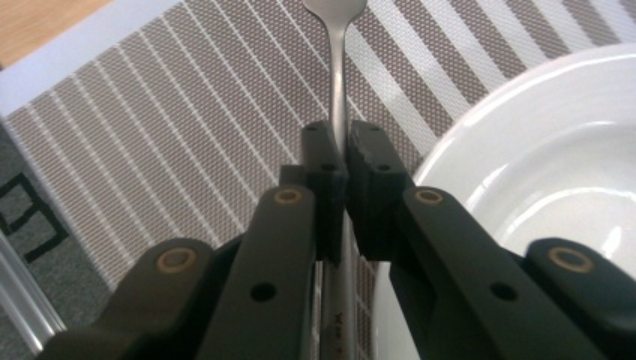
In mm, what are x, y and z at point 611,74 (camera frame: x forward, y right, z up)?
(122, 111, 40)

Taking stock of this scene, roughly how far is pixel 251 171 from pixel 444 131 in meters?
0.09

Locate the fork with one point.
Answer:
(339, 75)

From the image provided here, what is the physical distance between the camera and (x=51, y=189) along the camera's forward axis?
151mm

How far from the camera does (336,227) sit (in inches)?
3.48

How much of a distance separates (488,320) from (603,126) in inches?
5.07

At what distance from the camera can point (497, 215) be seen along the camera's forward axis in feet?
0.45

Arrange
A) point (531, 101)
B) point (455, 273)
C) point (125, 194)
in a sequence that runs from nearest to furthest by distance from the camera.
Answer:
point (455, 273) → point (531, 101) → point (125, 194)

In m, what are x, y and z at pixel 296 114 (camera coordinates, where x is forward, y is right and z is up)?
(0.154, -0.010, 0.031)

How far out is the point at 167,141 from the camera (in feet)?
0.50

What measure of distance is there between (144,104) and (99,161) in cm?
3.4

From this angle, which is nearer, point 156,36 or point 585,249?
point 585,249

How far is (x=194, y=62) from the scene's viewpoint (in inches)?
6.11

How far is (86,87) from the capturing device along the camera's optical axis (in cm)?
15.4

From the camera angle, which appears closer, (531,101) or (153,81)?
(531,101)

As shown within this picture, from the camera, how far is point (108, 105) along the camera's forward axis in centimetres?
15.4

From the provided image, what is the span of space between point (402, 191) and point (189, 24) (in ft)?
0.44

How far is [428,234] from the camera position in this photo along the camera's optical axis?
2.62 inches
